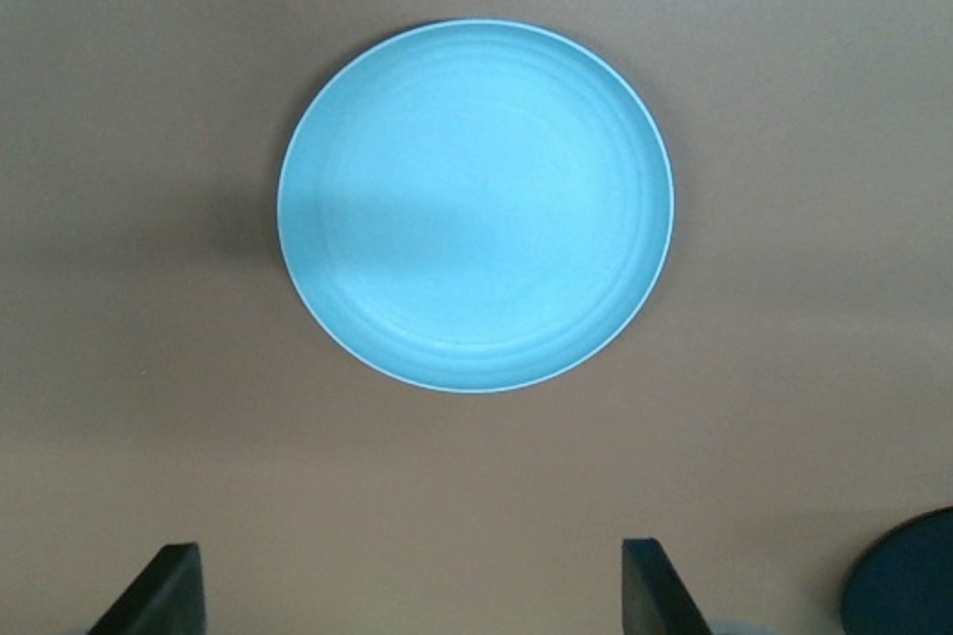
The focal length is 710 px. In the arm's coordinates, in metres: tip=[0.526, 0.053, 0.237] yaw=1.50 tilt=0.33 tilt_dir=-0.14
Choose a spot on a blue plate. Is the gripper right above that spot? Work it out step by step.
Blue plate: pixel (476, 195)
Where the gripper would land: (445, 215)
Error right in the image: about 0.016 m
Error up in the image: about 0.011 m
Image right, in the arm's axes = (cos(yaw), sin(yaw)) = (cos(1.50), sin(1.50)) = (0.071, 0.997)
Image up, in the arm's axes = (-sin(yaw), cos(yaw)) = (-0.997, 0.071)
Move = error right * image right + error up * image up = 0.016 * (0.071, 0.997) + 0.011 * (-0.997, 0.071) = (-0.010, 0.017) m
New position = tip + move = (0.526, 0.053) + (-0.010, 0.017) = (0.516, 0.070) m
Length of the move = sqrt((-0.010)^2 + 0.017^2) = 0.01972 m
Lined up (within 0.02 m)? 0.01972 < 0.02, so yes
